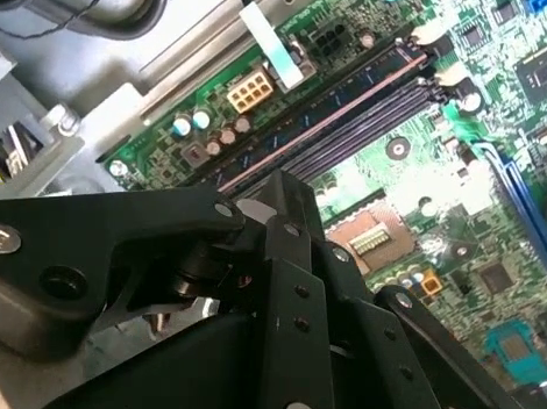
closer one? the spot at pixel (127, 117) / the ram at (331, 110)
the ram at (331, 110)
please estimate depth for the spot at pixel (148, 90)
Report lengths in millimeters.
223 mm
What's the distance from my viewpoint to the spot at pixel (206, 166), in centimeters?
22.4 cm
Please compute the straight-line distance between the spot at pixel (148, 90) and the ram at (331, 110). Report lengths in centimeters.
9.4 cm
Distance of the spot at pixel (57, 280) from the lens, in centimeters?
7.0 cm
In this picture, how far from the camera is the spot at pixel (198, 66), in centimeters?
21.5 cm
